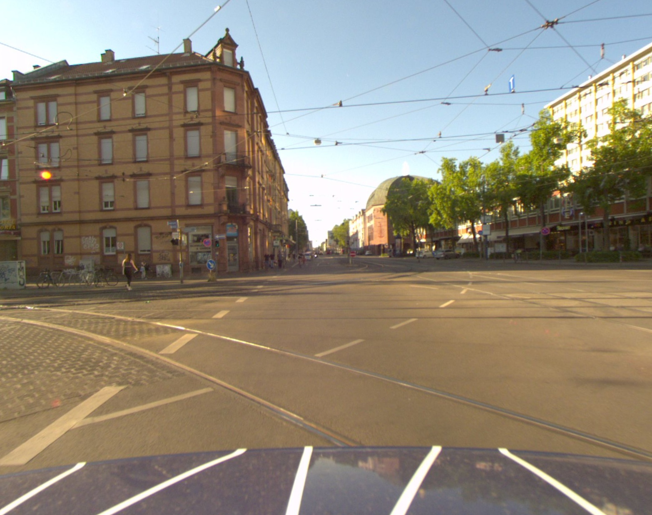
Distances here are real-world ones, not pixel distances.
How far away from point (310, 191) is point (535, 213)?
28.9 m

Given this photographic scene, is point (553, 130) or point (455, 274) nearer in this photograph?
point (455, 274)

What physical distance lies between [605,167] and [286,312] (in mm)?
33134

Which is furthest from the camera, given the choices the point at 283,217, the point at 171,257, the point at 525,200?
the point at 283,217

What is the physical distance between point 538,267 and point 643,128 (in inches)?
1054

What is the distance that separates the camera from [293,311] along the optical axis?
1049 centimetres

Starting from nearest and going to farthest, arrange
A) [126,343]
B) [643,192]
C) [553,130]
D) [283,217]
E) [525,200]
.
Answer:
[126,343] → [643,192] → [553,130] → [525,200] → [283,217]

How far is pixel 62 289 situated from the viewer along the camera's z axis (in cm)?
2037

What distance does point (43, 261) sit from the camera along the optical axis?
31.5m

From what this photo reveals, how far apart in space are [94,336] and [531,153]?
43.6 m

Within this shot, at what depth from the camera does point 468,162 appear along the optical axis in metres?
57.8

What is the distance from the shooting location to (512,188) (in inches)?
2168

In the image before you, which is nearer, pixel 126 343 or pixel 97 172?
pixel 126 343

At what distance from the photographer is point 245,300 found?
13.1 m

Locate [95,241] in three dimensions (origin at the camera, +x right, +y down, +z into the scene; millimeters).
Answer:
(-19453, -1314, 30839)

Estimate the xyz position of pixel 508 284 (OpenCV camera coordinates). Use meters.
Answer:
(4.04, 0.60, 8.64)

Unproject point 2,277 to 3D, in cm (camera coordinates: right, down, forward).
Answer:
(-1836, 115, 2056)

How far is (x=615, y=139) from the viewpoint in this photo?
103 feet

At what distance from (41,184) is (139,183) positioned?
8977 millimetres

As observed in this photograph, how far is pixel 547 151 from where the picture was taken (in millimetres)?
39633

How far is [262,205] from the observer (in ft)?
123

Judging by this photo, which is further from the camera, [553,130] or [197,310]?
[553,130]

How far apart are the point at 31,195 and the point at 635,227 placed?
5491 centimetres
